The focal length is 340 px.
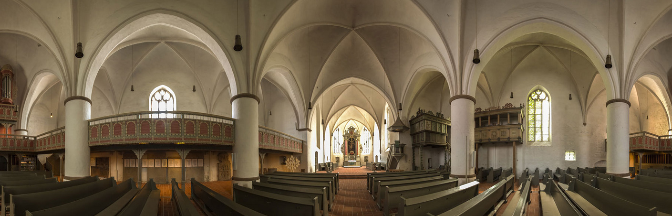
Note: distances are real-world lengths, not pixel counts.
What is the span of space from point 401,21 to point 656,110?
18.5 metres

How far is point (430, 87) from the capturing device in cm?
2269

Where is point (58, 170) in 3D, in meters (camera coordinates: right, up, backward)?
(-15.01, -3.38, -18.65)

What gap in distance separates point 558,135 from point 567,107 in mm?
1714

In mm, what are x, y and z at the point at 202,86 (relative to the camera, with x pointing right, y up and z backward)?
(-8027, 1271, -20638)

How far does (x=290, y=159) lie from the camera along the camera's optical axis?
2013 cm

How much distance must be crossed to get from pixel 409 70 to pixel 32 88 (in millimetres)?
19123

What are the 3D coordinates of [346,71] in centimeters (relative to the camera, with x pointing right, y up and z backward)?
(59, 212, -2016)

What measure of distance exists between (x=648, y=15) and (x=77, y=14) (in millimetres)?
19135

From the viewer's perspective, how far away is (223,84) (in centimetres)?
2089

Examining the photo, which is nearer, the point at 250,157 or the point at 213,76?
the point at 250,157

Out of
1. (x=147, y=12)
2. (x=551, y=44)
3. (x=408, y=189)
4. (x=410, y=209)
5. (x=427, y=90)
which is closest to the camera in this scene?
(x=410, y=209)

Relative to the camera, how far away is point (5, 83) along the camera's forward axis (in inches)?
663

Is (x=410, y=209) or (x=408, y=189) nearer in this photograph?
(x=410, y=209)

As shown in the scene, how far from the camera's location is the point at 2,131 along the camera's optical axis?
17961 mm

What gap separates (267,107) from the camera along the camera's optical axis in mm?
23433

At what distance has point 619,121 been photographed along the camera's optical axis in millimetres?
12297

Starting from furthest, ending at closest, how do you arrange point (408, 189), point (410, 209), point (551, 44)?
point (551, 44) > point (408, 189) > point (410, 209)

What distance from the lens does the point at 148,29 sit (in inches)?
624

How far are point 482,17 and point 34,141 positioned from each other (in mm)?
20340

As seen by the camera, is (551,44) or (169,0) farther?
(551,44)

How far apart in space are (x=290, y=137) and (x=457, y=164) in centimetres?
946

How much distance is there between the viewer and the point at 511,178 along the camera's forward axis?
9.24 m
